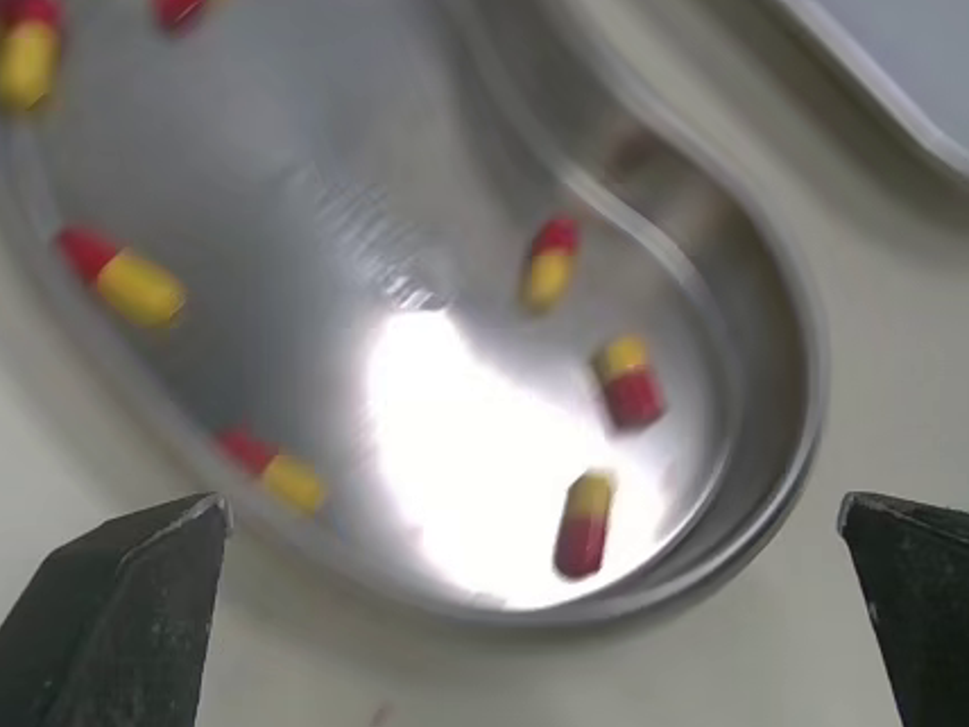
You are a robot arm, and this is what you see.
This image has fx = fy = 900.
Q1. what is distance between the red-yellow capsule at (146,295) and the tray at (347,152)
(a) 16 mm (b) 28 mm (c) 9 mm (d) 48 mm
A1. d

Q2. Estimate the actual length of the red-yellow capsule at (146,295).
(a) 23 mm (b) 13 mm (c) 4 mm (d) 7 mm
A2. a

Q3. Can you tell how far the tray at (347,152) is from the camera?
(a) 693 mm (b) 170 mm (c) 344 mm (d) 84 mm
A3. b

